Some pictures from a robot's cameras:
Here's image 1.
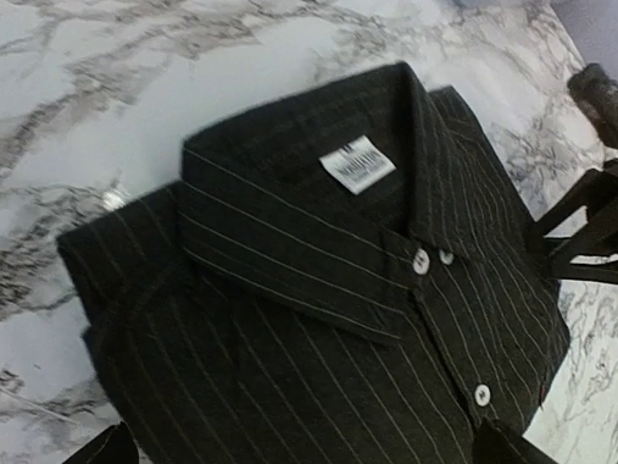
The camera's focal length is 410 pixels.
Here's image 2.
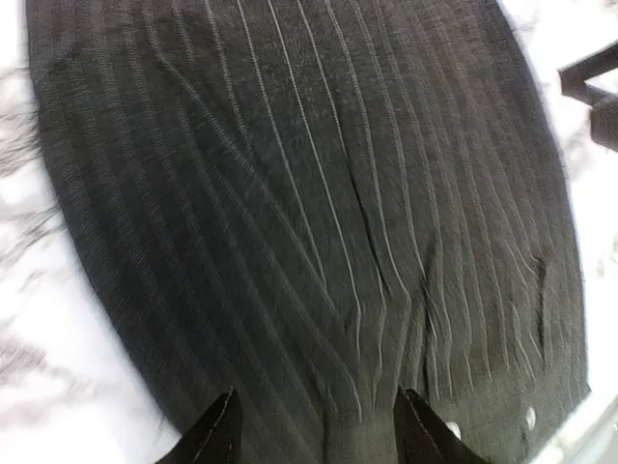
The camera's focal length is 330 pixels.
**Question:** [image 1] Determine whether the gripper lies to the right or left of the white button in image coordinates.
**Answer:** Left

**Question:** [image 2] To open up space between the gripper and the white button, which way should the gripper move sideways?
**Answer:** Left

